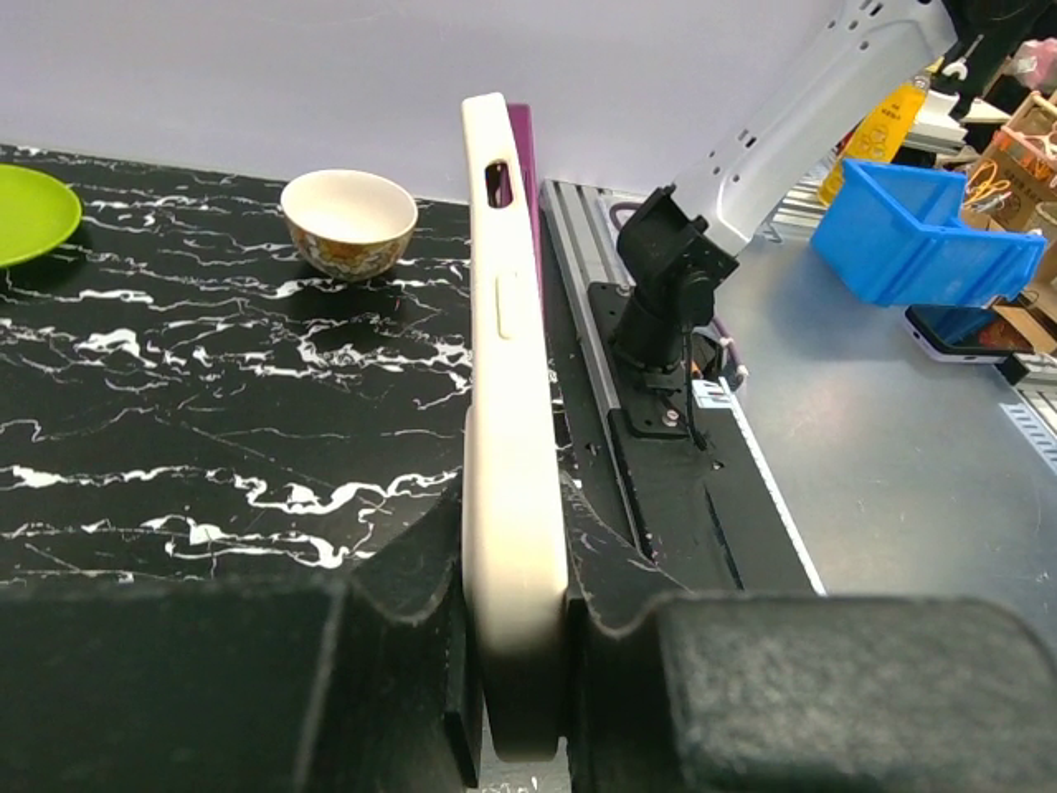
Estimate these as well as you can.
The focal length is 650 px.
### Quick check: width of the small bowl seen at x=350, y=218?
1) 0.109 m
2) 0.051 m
1

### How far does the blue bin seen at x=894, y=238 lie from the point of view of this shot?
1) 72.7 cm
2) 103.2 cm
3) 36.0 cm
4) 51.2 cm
1

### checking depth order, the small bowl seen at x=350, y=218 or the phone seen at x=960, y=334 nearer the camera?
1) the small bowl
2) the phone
1

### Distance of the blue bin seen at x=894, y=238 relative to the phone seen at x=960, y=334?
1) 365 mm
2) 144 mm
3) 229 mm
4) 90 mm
2

